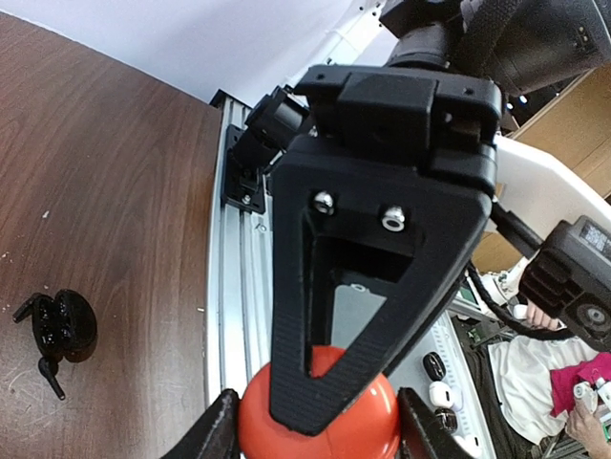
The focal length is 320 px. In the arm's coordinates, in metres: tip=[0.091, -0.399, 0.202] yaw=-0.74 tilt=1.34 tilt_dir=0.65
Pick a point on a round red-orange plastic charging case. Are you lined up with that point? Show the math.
Round red-orange plastic charging case: pixel (368, 435)
Going straight down, the gripper lands at: (317, 405)
Offset right in the picture ~ 0.004 m
Offset up in the picture ~ -0.014 m
Picture right, in the arm's axes = (cos(yaw), sin(yaw)) = (cos(-0.74), sin(-0.74)) = (0.738, -0.674)
Picture up, in the arm's axes = (-sin(yaw), cos(yaw)) = (0.674, 0.738)
Move = offset right * picture right + offset up * picture up = 0.004 * (0.738, -0.674) + (-0.014) * (0.674, 0.738) = (-0.006, -0.013) m
New position = tip + move = (0.091, -0.399) + (-0.006, -0.013) = (0.085, -0.412) m
Distance to move = sqrt((-0.006)**2 + (-0.013)**2) = 0.014 m
Lined up (within 0.02 m)? 0.014 < 0.02, so yes
